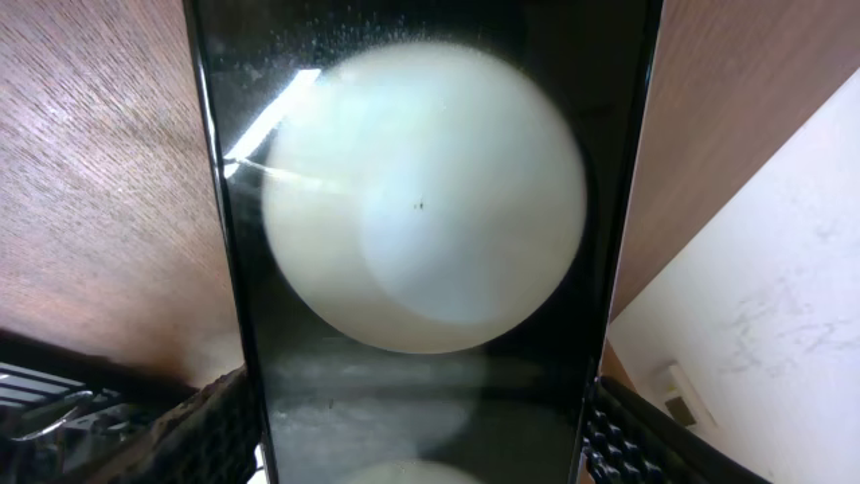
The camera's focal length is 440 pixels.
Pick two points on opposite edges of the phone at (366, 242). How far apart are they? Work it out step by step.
Physical size ~ 7.2 cm
Opposite edges: (226, 242), (620, 242)
Apparent size = 620 - 226 = 394 px
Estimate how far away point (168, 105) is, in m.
0.207
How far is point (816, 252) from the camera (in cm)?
48.0
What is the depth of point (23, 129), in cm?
19.4
